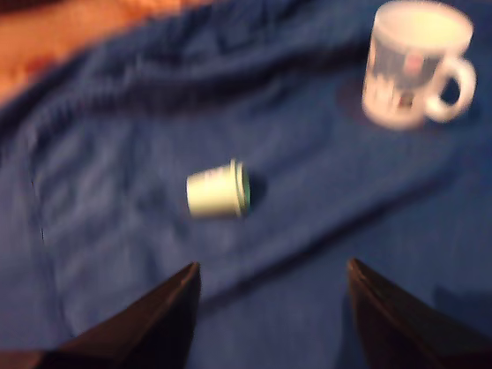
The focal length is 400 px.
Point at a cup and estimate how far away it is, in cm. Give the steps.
Pixel: (421, 36)
Endpoints: (412, 126), (432, 2)
Size in the image = √((432 - 412)² + (126 - 2)²) = 126 px
Actual size ≈ 11.4 cm
Depth = focal length × actual size / size in the image = 400 × 11.4 / 126 = 36.2 cm
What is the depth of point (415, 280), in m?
0.272
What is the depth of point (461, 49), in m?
0.327
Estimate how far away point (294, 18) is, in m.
0.476
